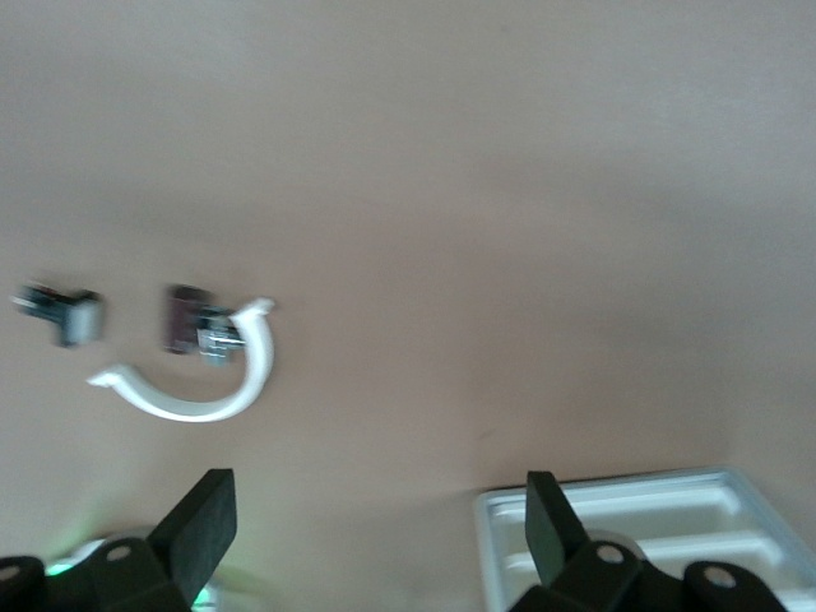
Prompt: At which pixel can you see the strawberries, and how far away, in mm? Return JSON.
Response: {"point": null, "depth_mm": null}

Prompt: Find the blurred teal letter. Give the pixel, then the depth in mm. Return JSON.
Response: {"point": null, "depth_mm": null}

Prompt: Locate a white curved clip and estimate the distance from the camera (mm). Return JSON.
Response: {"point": [199, 412], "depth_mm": 507}

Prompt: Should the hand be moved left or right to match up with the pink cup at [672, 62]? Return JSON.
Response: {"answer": null}

